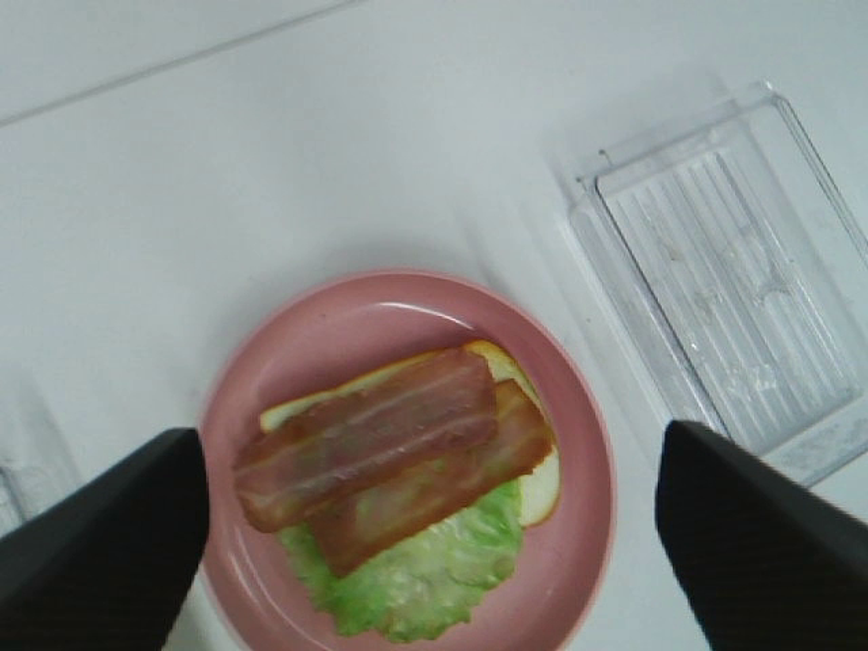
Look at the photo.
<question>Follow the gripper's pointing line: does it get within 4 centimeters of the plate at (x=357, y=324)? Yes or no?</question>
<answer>No</answer>
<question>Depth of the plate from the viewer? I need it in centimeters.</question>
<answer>35.4</answer>
